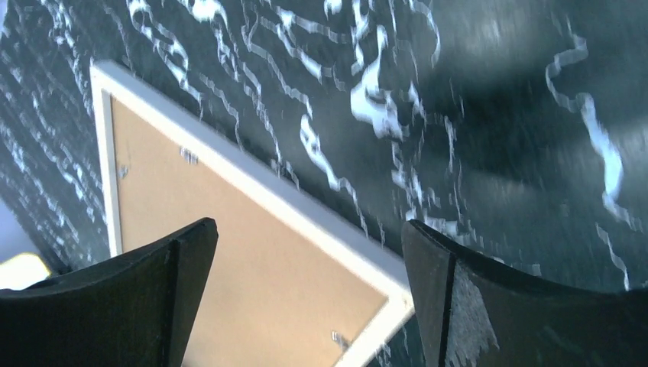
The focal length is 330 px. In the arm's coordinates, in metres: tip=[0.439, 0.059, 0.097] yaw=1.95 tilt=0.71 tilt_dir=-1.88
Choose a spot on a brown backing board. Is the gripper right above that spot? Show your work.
Brown backing board: at (282, 297)
Spot straight below the gripper: (379, 170)
Error right in the picture: about -0.087 m
Error up in the picture: about -0.151 m
Picture right, in the arm's axes = (cos(yaw), sin(yaw)) = (cos(1.95), sin(1.95)) = (-0.370, 0.929)
Picture up, in the arm's axes = (-sin(yaw), cos(yaw)) = (-0.929, -0.370)
Move = error right * picture right + error up * picture up = -0.087 * (-0.370, 0.929) + (-0.151) * (-0.929, -0.370) = (0.172, -0.025) m
Goal = tip + move = (0.439, 0.059) + (0.172, -0.025) = (0.611, 0.034) m
Length of the move = sqrt(0.172^2 + (-0.025)^2) = 0.174 m
Lined up (within 0.02 m)? 0.174 >= 0.02, so no
